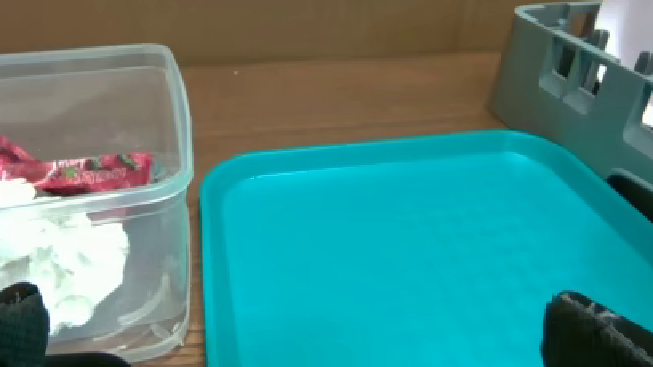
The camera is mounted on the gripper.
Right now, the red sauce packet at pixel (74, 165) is 29.4 cm from the gripper tips.
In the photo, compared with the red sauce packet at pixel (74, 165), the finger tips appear lower.
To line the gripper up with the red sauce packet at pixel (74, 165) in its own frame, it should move 15.0 cm left and 10.4 cm down.
